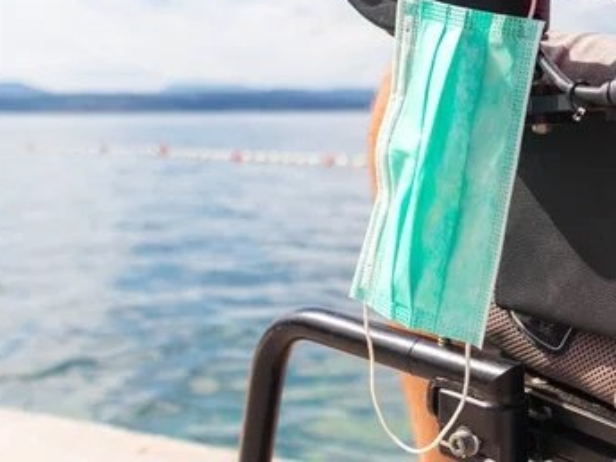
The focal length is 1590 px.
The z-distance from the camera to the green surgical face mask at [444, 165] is 33 inches.
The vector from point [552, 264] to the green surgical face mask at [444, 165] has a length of 3 inches.
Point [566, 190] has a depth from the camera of 33 inches.
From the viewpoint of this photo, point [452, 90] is 33 inches away.
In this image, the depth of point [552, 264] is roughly 34 inches.
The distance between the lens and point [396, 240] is 34 inches.
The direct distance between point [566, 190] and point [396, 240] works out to 4 inches.
